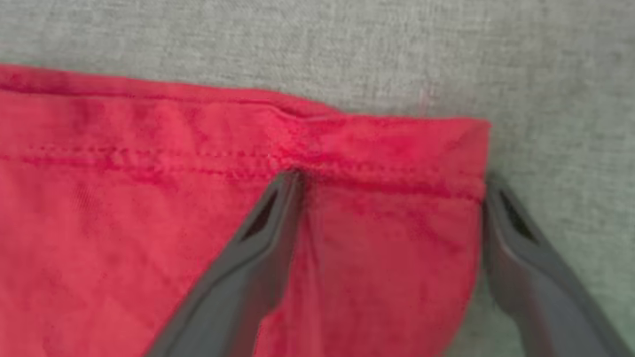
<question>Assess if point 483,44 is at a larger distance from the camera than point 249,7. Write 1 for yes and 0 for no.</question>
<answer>0</answer>
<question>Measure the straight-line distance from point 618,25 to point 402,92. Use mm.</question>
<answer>Point 618,25 and point 402,92 sit about 56 mm from each other.</answer>
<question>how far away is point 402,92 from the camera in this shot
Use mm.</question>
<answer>The scene depth at point 402,92 is 109 mm.</answer>
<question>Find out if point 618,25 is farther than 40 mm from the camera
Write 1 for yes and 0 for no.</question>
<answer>1</answer>
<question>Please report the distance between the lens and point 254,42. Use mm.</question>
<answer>The estimated depth of point 254,42 from the camera is 125 mm.</answer>
